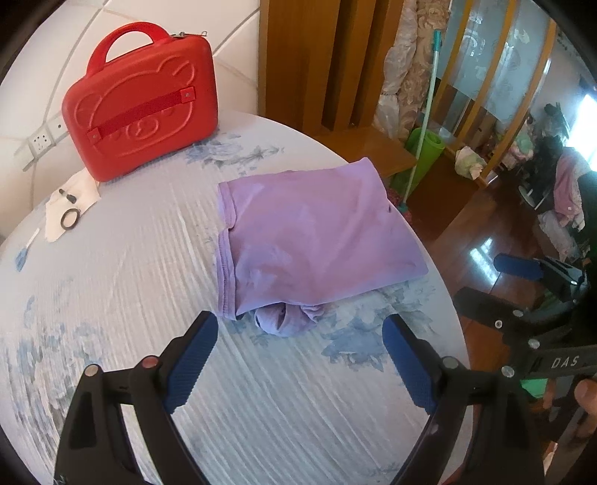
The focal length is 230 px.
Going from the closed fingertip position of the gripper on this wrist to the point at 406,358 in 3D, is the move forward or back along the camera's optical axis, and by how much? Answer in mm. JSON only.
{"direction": "back", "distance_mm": 47}

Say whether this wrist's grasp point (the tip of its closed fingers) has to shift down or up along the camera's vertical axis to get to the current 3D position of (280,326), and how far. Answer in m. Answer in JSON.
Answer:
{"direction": "down", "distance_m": 0.042}

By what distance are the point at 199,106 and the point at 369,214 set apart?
32.9 centimetres

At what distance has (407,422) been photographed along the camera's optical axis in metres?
0.187

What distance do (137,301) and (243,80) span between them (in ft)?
2.133

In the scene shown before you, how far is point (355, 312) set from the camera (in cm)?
25.7

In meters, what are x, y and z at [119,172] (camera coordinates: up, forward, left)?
(0.146, 0.312, 0.331)

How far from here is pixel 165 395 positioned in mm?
58

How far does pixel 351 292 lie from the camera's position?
257 mm

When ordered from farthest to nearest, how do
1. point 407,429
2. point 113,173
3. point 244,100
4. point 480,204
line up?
point 480,204 > point 244,100 > point 113,173 > point 407,429

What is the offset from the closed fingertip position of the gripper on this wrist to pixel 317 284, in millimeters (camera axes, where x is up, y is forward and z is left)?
(-3, 125, -22)

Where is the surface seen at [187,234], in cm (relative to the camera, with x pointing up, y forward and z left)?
(2.3, 28.6, 15.0)

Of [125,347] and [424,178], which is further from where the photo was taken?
[424,178]

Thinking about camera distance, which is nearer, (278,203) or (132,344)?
(132,344)

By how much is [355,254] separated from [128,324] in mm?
294

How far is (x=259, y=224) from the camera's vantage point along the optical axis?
290mm

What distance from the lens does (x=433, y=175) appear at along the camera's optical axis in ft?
3.496

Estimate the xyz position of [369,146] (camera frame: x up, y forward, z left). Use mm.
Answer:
(395, 771, -268)

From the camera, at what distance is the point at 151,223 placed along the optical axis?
28.3 cm

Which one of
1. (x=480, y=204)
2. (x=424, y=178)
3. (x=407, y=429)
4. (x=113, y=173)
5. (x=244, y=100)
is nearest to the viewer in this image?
(x=407, y=429)

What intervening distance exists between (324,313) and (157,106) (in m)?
0.394

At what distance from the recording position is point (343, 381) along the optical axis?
214 millimetres

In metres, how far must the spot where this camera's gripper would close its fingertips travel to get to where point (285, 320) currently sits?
0.108

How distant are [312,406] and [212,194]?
31.3 cm

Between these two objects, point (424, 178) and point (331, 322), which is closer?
point (331, 322)

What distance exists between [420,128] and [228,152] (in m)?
0.999

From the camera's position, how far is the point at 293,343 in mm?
233
